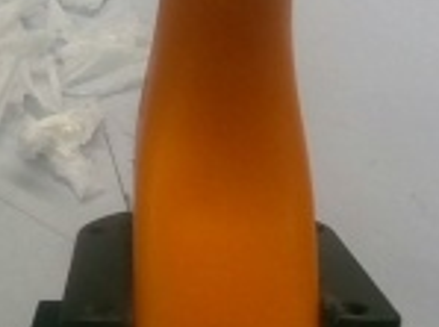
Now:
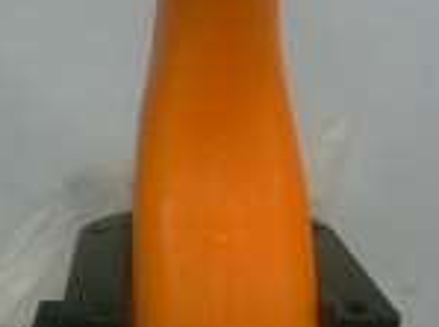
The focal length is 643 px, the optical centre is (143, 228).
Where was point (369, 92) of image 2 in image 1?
out of view
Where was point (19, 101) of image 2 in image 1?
out of view
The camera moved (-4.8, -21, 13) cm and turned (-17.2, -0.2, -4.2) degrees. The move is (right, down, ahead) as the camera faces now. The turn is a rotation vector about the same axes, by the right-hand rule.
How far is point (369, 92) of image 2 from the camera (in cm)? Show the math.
In image 1: out of view, so can't triangulate
Estimated depth ≈ 18.0 cm
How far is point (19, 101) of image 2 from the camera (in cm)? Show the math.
In image 1: out of view, so can't triangulate
Estimated depth ≈ 18.9 cm
